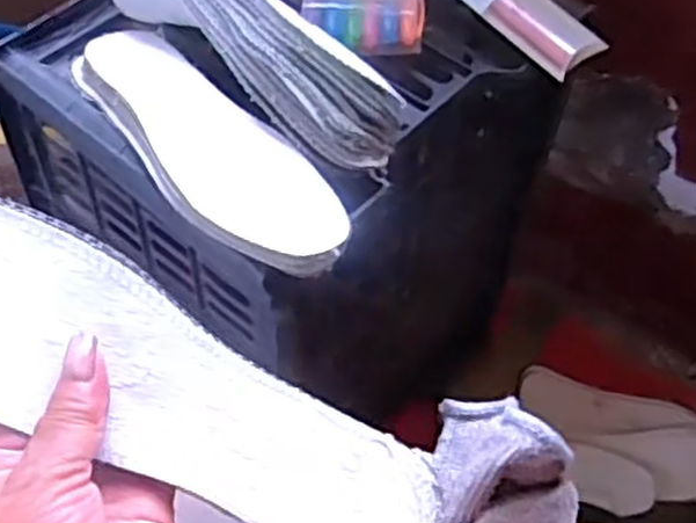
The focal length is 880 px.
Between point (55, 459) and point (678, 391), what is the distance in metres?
0.859

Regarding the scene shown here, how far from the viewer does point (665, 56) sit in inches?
30.76

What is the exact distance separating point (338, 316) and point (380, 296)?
0.195 feet

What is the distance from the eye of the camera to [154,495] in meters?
0.336

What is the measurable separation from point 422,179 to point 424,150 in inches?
0.97

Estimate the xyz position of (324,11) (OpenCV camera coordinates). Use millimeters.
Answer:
(-17, -173, 605)

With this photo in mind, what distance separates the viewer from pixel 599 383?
1041mm

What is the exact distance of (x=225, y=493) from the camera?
1.084 feet

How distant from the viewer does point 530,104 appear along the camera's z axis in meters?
0.665

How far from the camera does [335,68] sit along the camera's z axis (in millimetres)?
502

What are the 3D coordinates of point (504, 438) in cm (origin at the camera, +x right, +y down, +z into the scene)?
(5.1, 5.8, 29.7)

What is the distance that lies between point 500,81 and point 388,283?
0.176m

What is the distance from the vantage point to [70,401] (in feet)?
1.030

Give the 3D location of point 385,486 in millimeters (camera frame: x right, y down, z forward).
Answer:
(13, 82, 326)

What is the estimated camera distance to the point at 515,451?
292 mm

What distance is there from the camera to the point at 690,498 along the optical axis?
34.64 inches
